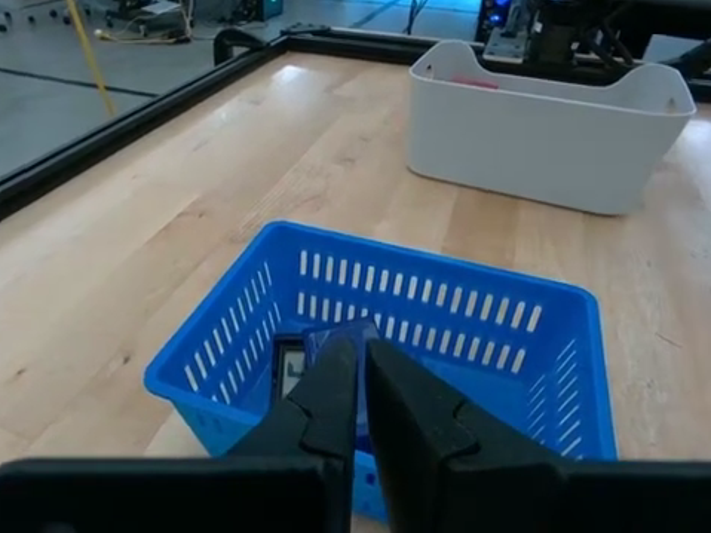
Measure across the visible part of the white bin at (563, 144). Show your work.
Actual size: about 17.6 cm
Edge pixels: (411, 114), (670, 143)
Size in the image = sqrt((670 - 411)^2 + (143 - 114)^2) = 261 px
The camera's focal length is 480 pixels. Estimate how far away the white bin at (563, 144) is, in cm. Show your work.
Distance = focal length * actual size / size in the image = 480 * 17.6 / 261 = 32.4 cm
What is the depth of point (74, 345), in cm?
26.5
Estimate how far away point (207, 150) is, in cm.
45.8
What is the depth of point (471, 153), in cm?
37.8
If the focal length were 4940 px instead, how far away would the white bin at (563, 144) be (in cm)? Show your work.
Distance = focal length * actual size / size in the image = 4940 * 17.6 / 261 = 333.1 cm
